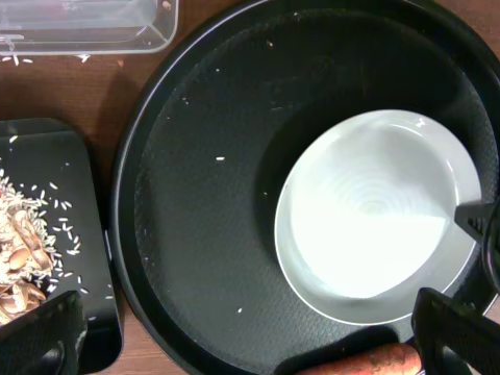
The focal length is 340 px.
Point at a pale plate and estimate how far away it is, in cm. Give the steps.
Pixel: (376, 220)
Endpoints: (364, 324), (389, 110)
Apparent size = sqrt((389 - 364)^2 + (324 - 110)^2) = 215 px
True size: about 19.6 cm
Distance from the camera = focal length * true size / apparent size = 340 * 19.6 / 215 = 31.0 cm
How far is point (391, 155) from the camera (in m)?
0.291
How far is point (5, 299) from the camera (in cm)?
25.2
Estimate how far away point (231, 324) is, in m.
0.296
